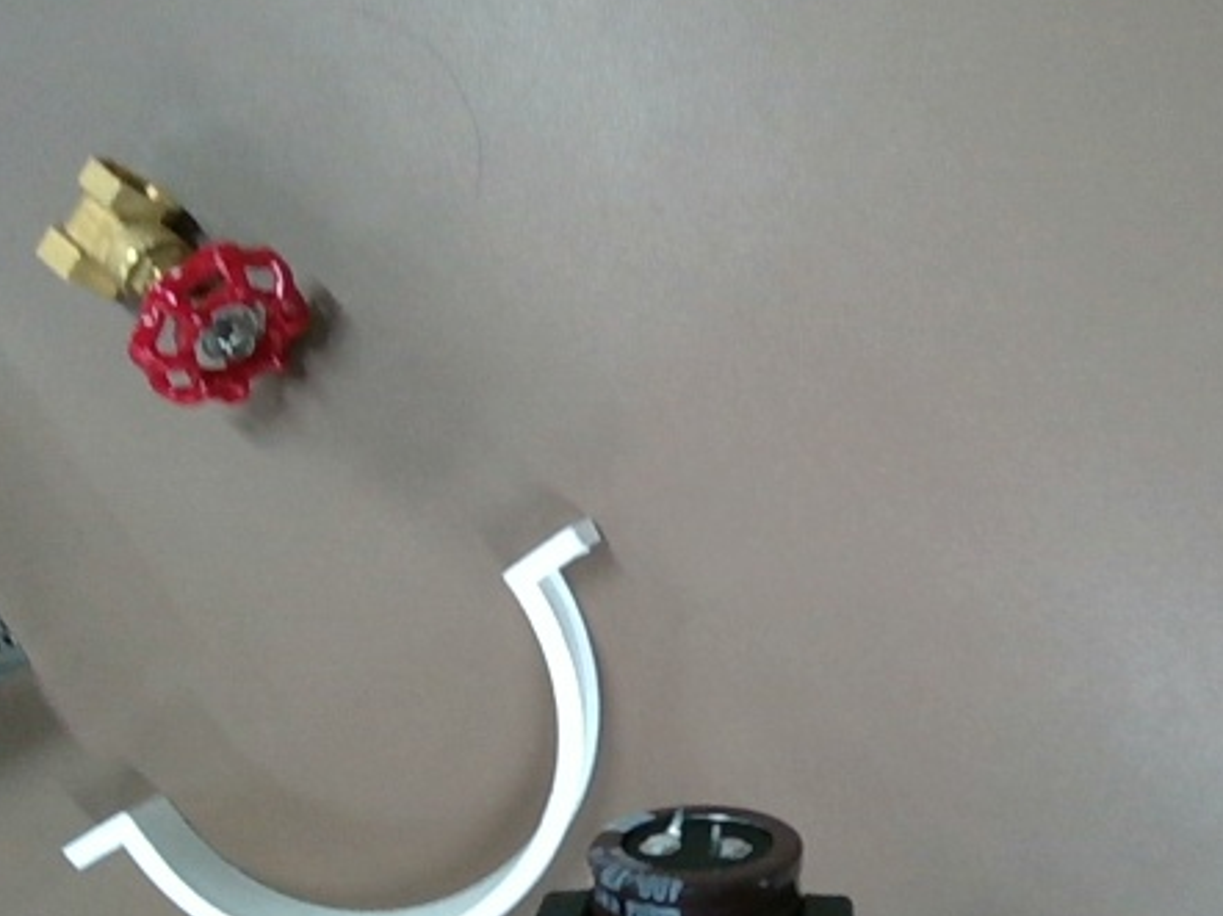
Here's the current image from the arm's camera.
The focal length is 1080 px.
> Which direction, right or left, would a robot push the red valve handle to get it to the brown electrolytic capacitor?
right
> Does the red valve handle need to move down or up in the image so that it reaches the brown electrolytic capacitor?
down
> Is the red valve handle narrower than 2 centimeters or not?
no
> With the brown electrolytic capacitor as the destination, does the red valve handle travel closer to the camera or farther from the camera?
closer
